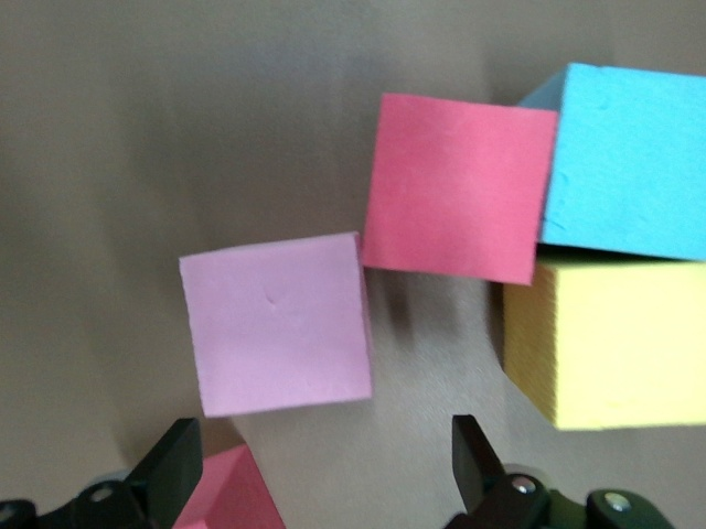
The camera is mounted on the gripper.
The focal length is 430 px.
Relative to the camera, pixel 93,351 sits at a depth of 21.2 centimetres.
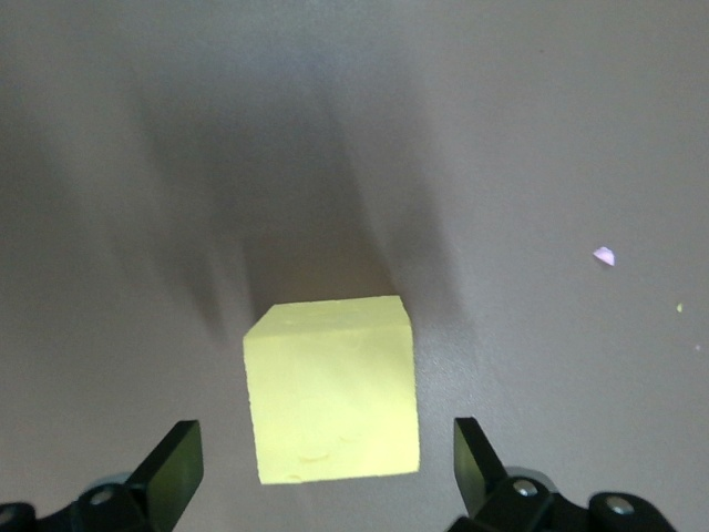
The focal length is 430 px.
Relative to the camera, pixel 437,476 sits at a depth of 22.3 centimetres.
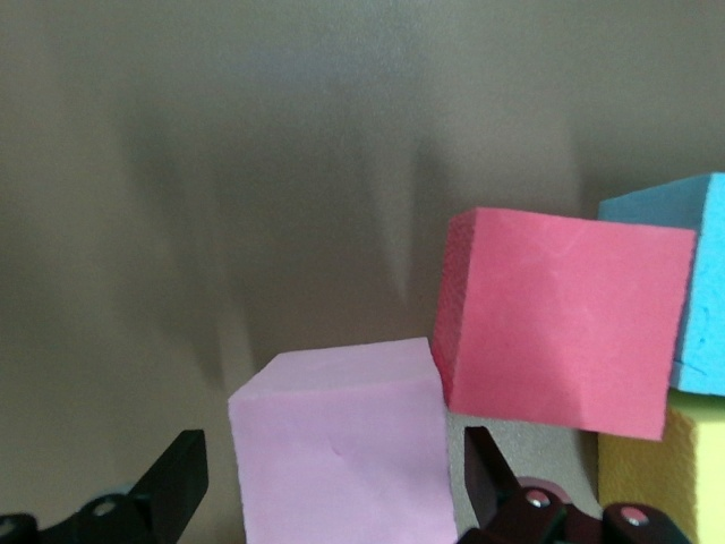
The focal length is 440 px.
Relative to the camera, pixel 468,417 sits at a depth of 18.1 centimetres.
